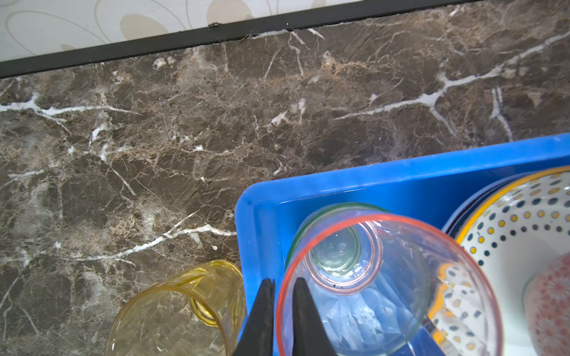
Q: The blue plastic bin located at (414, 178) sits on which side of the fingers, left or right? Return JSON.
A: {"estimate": "right"}
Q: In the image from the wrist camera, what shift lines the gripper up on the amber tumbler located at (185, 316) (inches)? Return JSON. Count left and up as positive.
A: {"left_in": 4.1, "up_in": -5.3}
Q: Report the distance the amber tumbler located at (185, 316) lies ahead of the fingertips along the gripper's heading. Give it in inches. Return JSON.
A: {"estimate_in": 2.8}
